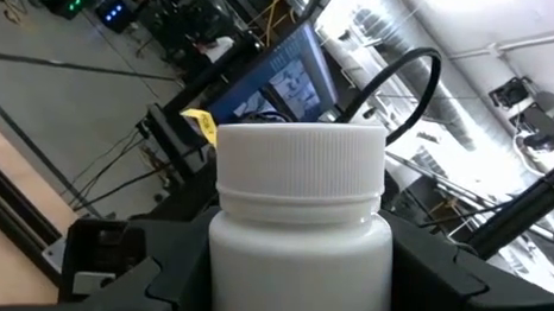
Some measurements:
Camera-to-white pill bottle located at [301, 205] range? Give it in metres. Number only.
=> 0.07
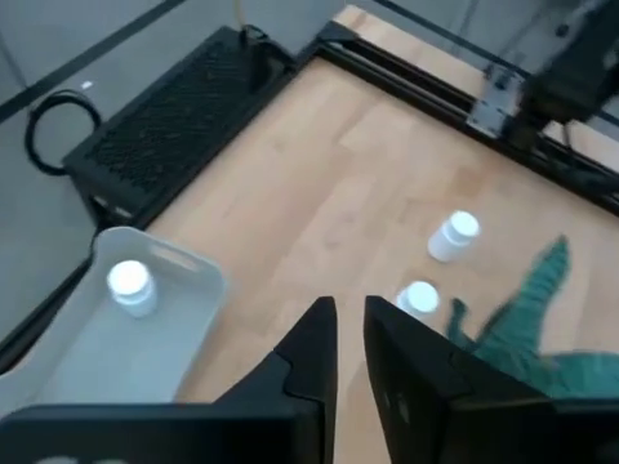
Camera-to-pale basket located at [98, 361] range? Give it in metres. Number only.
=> 0.42
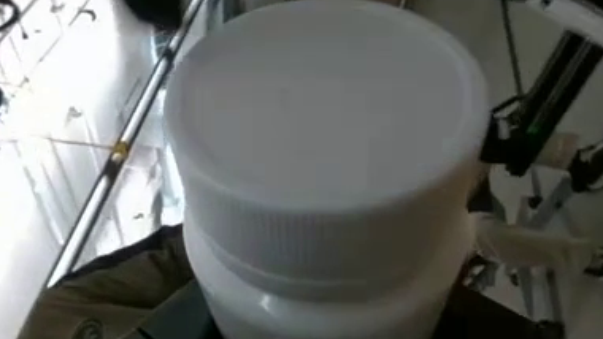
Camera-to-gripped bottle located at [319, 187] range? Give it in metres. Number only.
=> 0.05
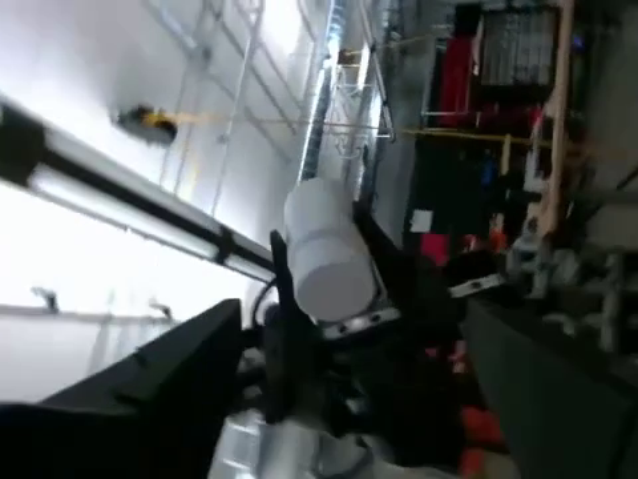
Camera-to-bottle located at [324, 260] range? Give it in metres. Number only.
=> 0.18
